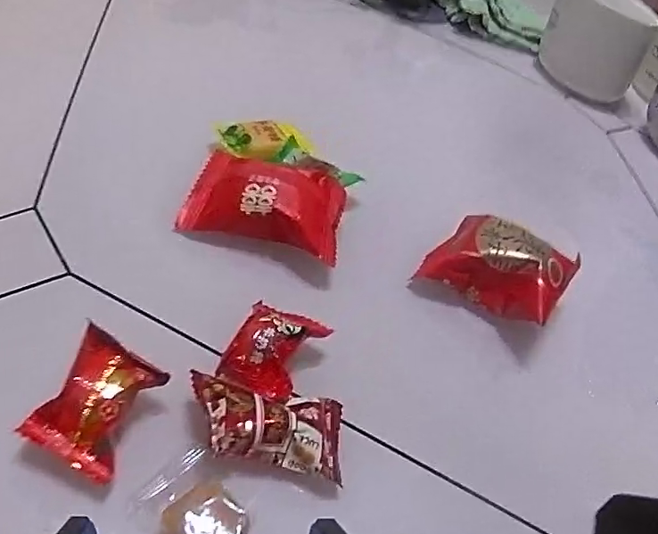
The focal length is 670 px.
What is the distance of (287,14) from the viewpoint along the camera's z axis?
476mm

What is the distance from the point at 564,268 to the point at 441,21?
1.076 feet

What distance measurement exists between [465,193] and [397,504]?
0.629 ft

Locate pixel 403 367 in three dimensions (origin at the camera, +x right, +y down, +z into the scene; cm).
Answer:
(3.0, 3.9, 26.0)

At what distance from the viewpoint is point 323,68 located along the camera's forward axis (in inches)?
16.65

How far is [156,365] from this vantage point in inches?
9.14

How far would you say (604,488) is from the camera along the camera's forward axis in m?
0.244

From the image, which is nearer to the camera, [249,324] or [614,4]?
[249,324]

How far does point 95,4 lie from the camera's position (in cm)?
43.5

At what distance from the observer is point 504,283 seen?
0.920ft

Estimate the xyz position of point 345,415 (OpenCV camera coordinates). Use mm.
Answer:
(7, 53, 237)

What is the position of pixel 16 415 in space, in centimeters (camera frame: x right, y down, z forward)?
(-10.5, 4.9, 20.2)

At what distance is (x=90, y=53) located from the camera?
381 mm

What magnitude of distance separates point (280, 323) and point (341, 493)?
0.063 meters

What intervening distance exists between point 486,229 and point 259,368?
4.98 inches

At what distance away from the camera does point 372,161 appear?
0.357 metres

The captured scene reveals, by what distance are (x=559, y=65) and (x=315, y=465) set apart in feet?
1.363

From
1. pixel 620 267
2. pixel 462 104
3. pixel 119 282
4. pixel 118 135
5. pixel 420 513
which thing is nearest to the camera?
pixel 420 513

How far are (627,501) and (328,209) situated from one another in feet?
0.567

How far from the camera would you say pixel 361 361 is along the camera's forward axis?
0.257m

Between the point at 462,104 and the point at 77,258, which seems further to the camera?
the point at 462,104

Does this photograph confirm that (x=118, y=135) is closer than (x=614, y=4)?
Yes

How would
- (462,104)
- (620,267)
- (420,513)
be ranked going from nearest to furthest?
(420,513) → (620,267) → (462,104)
